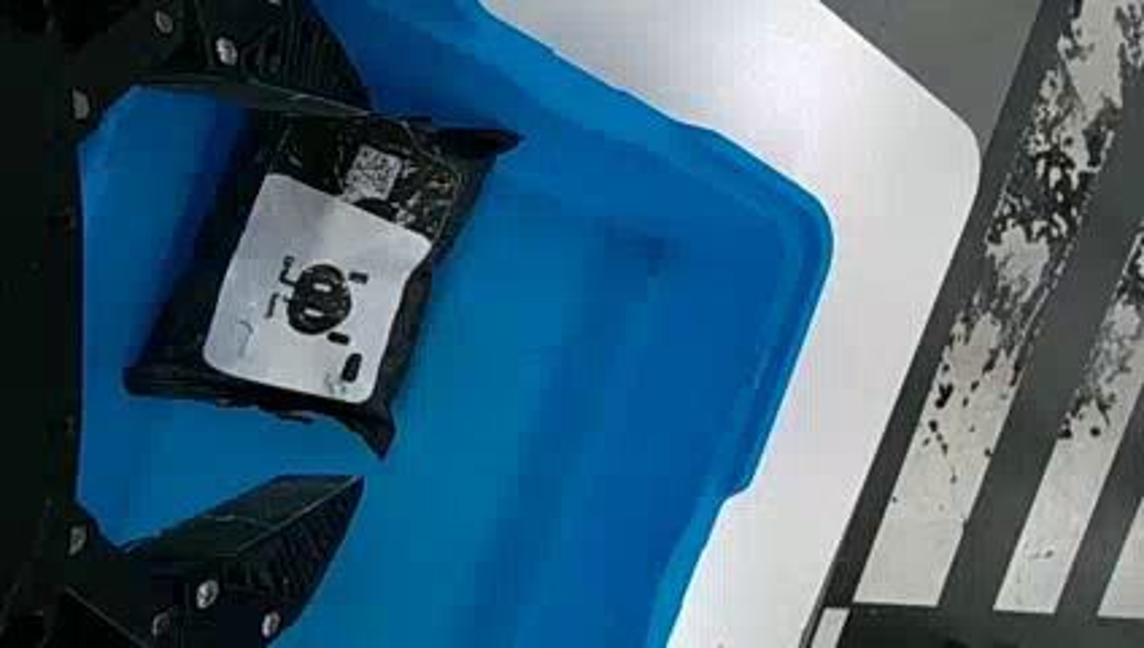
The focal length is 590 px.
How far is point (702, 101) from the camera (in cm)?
27.4
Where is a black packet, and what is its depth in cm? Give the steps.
Position in the image: (330, 228)
Edge pixels: (259, 406), (379, 120)
Span in pixels = sqrt((379 - 259)^2 + (406 - 120)^2) = 310 px
Real span: about 10.2 cm
Depth = focal length * real span / span in pixels = 590 * 10.2 / 310 = 19.4 cm
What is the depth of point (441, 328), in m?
0.246
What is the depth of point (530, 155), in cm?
22.0
